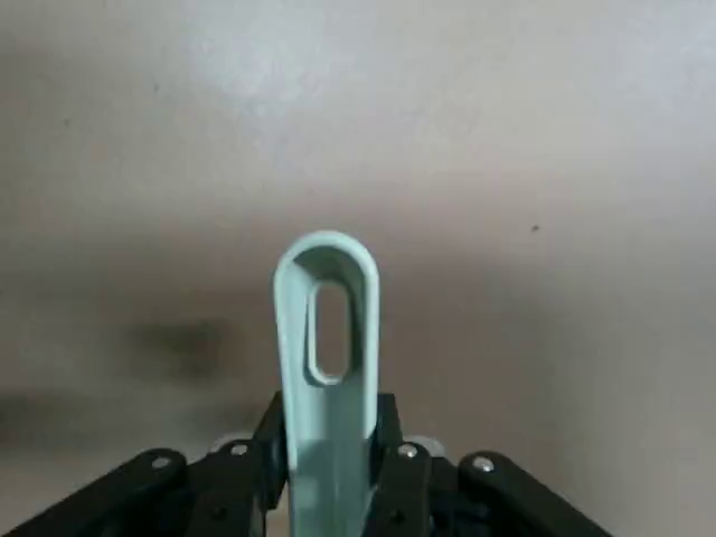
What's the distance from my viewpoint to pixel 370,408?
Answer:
12.9 centimetres
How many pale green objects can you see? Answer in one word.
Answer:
One
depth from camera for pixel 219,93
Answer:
24.1 centimetres
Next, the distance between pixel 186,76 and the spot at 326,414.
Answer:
20.4 centimetres
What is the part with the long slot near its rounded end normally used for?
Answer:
It looks like a handle, normally used for holding an item or hanging it up.
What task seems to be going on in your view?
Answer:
The gripper seems to be holding or grasping a pale green handle-like object above a plain surface.
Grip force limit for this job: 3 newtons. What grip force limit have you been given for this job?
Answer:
3 newtons
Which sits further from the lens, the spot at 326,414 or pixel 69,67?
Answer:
pixel 69,67
